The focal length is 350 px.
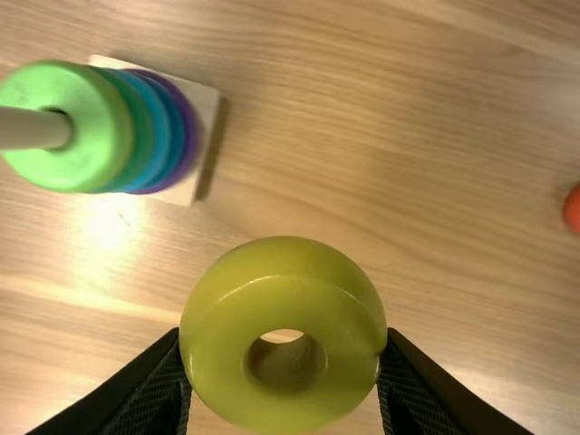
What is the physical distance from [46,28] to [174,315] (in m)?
0.227

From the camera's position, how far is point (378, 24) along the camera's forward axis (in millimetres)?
245

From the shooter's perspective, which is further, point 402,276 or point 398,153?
point 402,276

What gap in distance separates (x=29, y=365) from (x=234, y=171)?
240mm

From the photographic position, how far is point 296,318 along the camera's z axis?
0.260 feet

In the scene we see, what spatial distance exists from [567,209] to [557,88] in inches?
3.73

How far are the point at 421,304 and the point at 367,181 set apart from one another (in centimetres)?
11.7

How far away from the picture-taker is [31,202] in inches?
10.31

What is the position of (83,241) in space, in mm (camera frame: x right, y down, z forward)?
(-155, 17, 271)

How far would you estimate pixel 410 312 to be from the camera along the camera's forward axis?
0.299 m

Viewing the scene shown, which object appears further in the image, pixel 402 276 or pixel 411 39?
pixel 402 276

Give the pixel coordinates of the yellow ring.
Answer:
(282,304)

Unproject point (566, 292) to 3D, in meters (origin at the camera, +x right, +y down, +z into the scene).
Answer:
(0.246, 0.064, 0.302)

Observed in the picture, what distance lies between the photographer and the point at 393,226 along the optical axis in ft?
0.919

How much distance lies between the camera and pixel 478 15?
0.246 m

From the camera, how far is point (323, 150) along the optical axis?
26.4cm

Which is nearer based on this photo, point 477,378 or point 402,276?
point 402,276

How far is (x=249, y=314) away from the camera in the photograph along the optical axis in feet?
0.253
